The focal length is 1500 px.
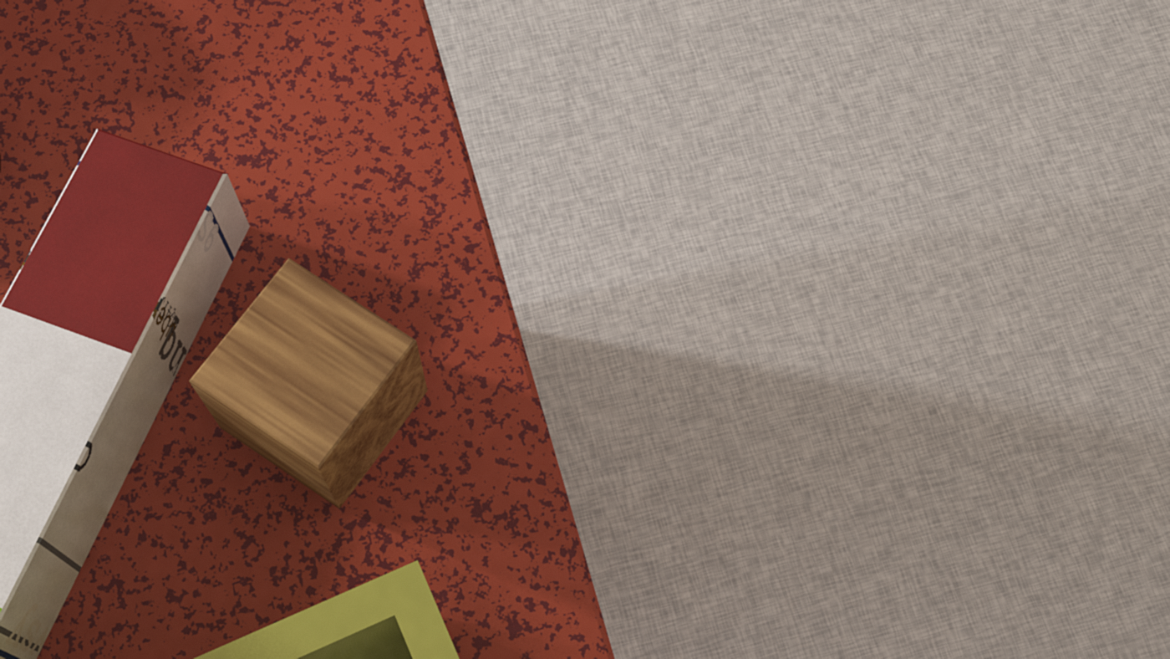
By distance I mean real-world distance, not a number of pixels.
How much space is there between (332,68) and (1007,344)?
105.8cm

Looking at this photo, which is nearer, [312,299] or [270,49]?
[312,299]

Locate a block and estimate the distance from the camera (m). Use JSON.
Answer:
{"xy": [312, 382], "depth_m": 0.412}

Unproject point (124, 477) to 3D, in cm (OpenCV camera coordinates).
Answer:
(-13.6, 4.4, 44.5)

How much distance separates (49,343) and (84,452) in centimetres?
3.4

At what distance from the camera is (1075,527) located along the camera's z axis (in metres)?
1.369

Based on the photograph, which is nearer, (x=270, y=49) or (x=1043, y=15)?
(x=270, y=49)

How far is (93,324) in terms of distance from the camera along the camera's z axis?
42.3 centimetres

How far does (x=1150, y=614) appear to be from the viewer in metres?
1.342

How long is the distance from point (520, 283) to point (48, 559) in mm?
1041

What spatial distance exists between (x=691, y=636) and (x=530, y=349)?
305mm

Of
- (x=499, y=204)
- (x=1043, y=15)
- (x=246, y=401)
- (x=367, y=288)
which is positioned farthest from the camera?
(x=1043, y=15)

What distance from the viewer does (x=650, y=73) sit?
1.528 metres

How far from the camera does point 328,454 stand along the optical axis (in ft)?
1.329

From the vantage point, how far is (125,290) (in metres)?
0.427

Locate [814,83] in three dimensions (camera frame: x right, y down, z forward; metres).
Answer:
(0.234, -0.251, 1.529)

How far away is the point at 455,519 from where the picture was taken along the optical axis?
0.444 m

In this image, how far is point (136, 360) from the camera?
1.388 ft
